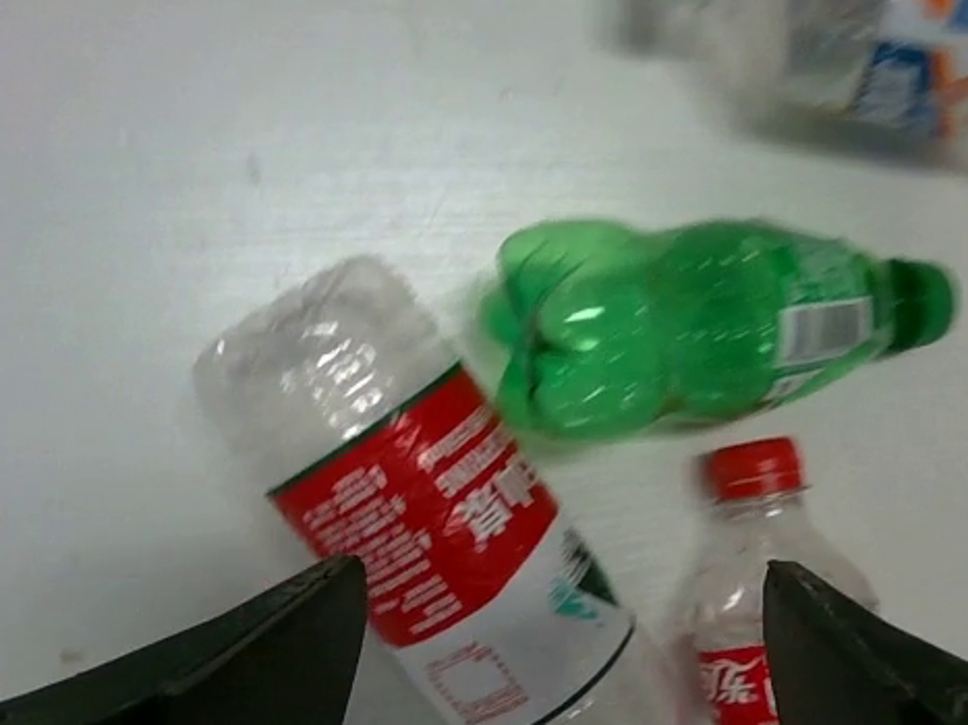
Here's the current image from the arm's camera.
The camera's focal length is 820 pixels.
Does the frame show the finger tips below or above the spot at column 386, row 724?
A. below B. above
B
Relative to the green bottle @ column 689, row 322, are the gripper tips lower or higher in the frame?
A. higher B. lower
B
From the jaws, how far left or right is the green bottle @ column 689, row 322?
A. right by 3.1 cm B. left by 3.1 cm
A
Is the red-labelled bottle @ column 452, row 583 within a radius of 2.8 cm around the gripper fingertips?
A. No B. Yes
A
